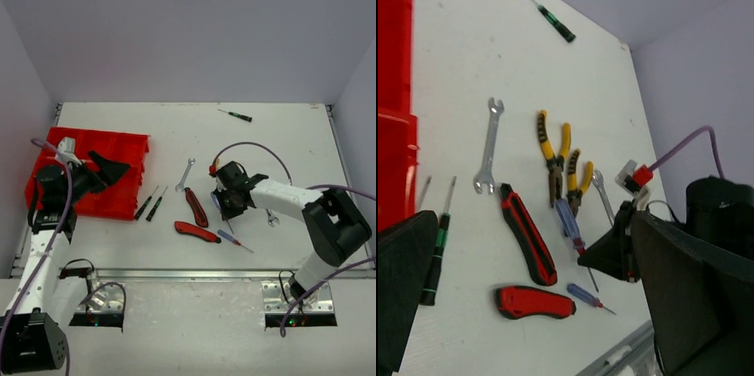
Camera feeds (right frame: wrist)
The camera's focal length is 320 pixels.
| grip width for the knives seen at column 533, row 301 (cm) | 3 |
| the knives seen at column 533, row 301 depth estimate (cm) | 41 |
